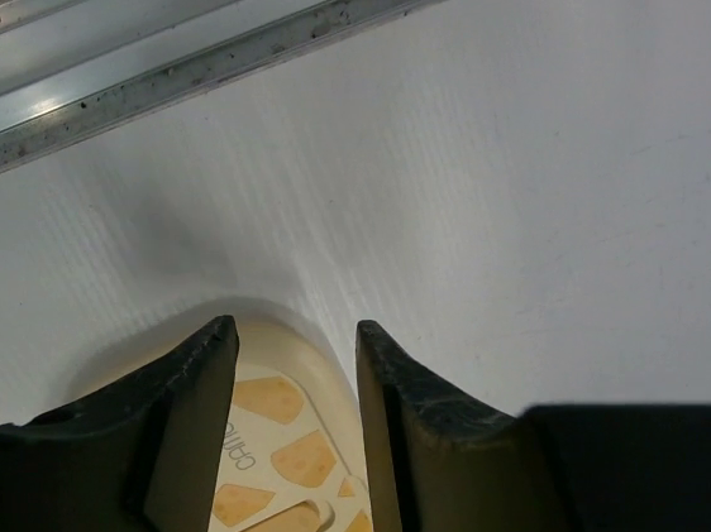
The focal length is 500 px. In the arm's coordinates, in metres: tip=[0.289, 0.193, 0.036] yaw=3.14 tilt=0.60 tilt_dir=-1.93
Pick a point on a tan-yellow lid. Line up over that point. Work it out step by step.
Tan-yellow lid: at (284, 471)
Going straight down, the gripper lands at: (280, 302)
Gap right in the picture ≈ -0.001 m
Gap up in the picture ≈ -0.068 m
Picture right, in the arm's axes = (cos(yaw), sin(yaw)) = (cos(3.14), sin(3.14)) = (-1.000, 0.002)
Picture up, in the arm's axes = (-sin(yaw), cos(yaw)) = (-0.002, -1.000)
Move = gap right × picture right + gap up × picture up = -0.001 × (-1.000, 0.002) + (-0.068) × (-0.002, -1.000) = (0.001, 0.068) m
Goal = tip + move = (0.289, 0.193) + (0.001, 0.068) = (0.290, 0.261) m
Distance to move = √(0.001² + 0.068²) = 0.068 m
Lined up before the move (within 0.02 m)? 0.068 ≥ 0.02, so no
